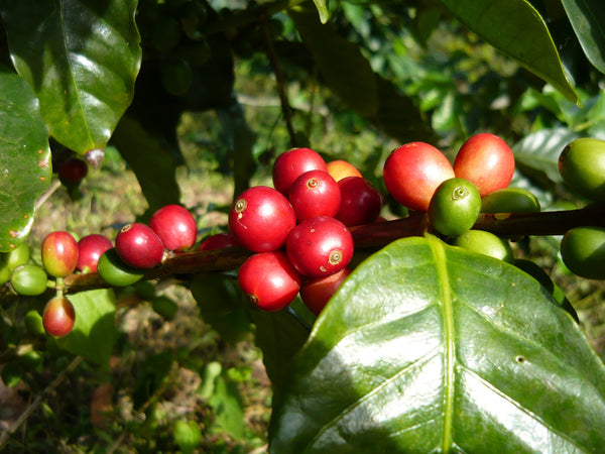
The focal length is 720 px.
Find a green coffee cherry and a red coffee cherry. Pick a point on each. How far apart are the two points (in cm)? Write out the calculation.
Green coffee cherry: at (510, 201), depth ≈ 14.8 cm
Red coffee cherry: at (415, 174), depth ≈ 15.3 cm
Difference across the image ≈ 2.0 cm
Depth difference = 15.3 - 14.8 = 0.5 cm
Distance = √(difference across the image² + depth difference²) = √(2.0² + 0.5²) = 2.1 cm
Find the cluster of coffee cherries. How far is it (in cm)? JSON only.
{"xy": [299, 229], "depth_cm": 14.9}
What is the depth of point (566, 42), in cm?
19.6
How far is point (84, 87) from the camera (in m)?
0.183
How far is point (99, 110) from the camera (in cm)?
18.4
